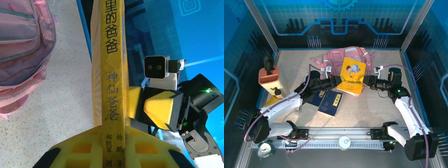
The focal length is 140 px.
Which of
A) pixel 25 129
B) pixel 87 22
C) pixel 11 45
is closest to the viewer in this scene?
pixel 11 45

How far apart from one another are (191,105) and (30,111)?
35.6cm

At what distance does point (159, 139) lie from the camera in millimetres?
71

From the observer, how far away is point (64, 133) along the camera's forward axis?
1.328 feet

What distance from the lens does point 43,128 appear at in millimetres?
344

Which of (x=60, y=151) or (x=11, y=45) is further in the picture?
(x=11, y=45)

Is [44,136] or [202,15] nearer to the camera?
[44,136]

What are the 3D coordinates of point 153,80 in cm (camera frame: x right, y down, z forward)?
(7.9, -0.6, 26.0)

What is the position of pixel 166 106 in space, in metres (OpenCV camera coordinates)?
(0.067, 0.028, 0.168)

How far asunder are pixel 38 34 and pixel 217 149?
45.9 cm

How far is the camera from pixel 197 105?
0.270 metres

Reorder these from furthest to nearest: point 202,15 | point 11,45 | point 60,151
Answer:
1. point 202,15
2. point 11,45
3. point 60,151

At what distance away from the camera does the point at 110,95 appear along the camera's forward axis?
6.7cm

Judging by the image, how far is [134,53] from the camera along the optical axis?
0.670 meters

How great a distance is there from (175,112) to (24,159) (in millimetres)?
313

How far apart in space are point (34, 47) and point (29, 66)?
0.164 feet

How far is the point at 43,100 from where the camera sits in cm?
36.1

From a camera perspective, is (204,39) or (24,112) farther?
(204,39)

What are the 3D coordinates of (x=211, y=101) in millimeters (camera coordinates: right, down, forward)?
(196, 34, 267)

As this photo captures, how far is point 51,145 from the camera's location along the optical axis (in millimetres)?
354

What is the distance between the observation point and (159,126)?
19.4 centimetres

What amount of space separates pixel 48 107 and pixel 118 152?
14.09 inches

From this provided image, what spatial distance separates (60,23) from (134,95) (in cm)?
43.0
